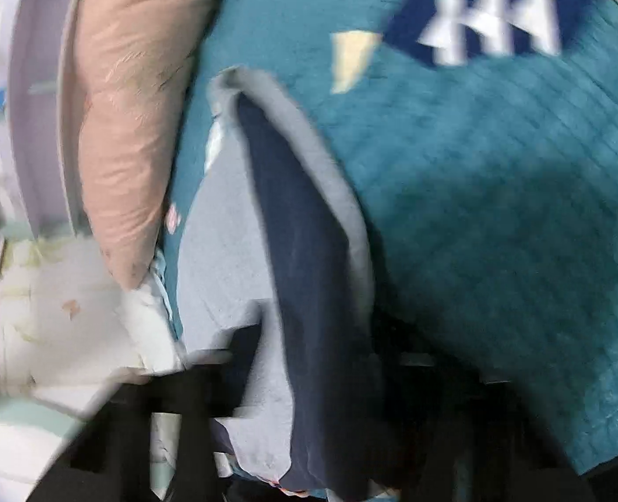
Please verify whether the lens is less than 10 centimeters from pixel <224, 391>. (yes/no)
yes

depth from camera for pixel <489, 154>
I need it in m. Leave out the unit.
0.068

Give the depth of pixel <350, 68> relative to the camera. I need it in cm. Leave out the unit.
10.7

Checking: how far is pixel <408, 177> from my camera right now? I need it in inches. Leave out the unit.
3.7

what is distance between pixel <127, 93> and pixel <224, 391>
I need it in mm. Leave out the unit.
422

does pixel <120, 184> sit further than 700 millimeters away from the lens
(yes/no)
no

